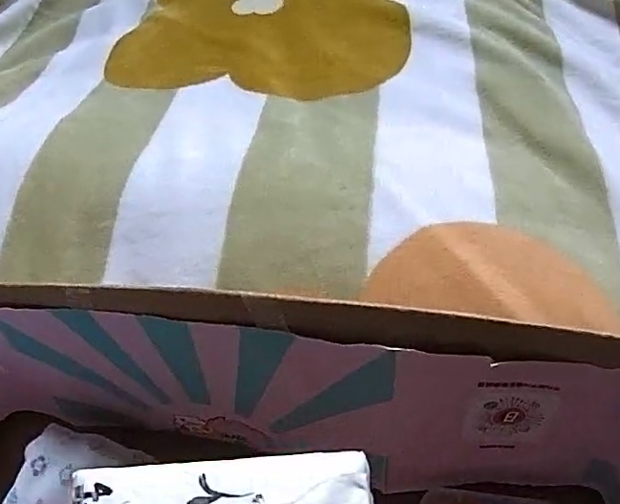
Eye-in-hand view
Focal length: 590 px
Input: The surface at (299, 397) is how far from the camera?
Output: roughly 7.6 inches
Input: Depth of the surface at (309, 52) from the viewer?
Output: roughly 16.2 inches
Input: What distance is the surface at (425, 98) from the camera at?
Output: roughly 14.5 inches
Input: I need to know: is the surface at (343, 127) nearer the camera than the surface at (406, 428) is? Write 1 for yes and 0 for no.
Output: 0
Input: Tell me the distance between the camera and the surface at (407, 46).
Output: roughly 16.0 inches
